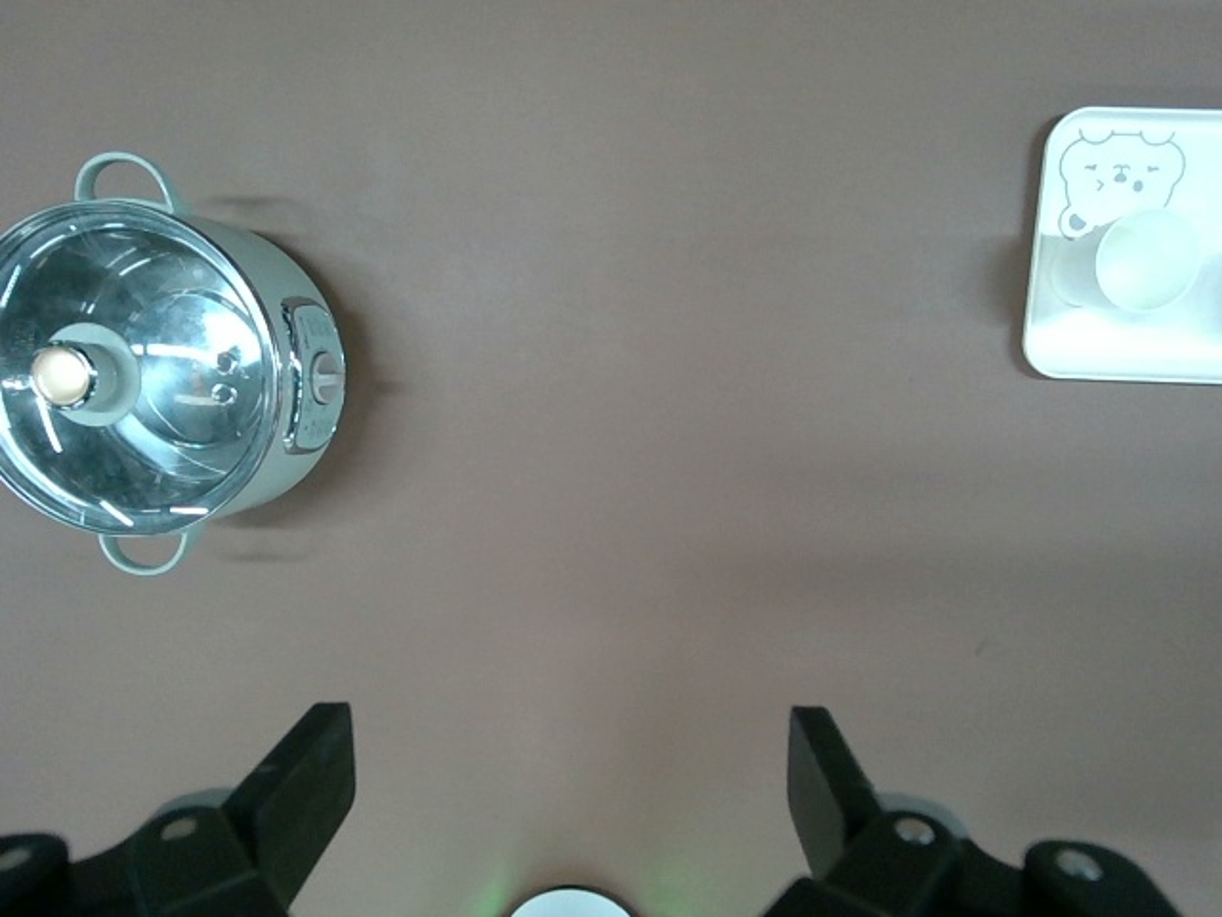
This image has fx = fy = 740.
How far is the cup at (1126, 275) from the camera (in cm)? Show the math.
Real span ≈ 7.0 cm
Opposite edges: (1126, 214), (1126, 310)
Span in the image = 310 − 214 = 96 px
Depth = focal length × real span / span in the image = 740 × 7.0 / 96 = 54.0 cm
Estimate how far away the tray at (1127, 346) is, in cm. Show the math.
Real span ≈ 22.4 cm
Opposite edges: (1121, 380), (1128, 107)
Span in the image = √((1128 − 1121)² + (380 − 107)²) = 273 px
Depth = focal length × real span / span in the image = 740 × 22.4 / 273 = 60.7 cm
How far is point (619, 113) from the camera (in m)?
0.622
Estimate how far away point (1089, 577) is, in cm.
66.9
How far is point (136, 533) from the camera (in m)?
0.561
